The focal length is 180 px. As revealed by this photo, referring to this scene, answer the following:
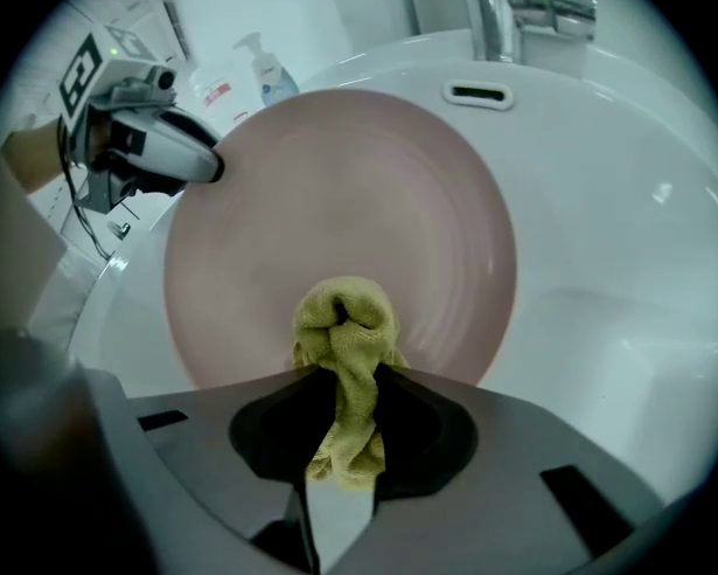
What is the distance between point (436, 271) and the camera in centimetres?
11.8

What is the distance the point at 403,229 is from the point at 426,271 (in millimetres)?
34

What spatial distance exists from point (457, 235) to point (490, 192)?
0.046m

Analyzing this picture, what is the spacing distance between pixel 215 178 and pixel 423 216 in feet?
0.535

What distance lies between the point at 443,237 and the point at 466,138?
0.087 metres

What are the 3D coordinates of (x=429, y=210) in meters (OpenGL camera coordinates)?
(0.051, 0.055, -0.117)

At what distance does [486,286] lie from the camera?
0.364 ft

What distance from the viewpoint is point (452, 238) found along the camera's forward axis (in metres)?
0.116

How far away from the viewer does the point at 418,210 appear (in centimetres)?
11.7

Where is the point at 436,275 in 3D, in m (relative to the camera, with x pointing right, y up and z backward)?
(0.054, 0.008, -0.118)

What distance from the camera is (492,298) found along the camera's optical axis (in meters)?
0.109

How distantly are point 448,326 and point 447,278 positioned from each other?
0.034 metres

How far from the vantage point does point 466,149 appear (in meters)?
0.102

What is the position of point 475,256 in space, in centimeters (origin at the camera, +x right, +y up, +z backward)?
(8.5, 2.2, -11.4)

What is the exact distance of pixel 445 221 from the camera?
0.116m

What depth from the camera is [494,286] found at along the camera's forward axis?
0.109 meters

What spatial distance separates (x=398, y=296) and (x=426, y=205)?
0.228 feet

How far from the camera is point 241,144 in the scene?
0.098 meters
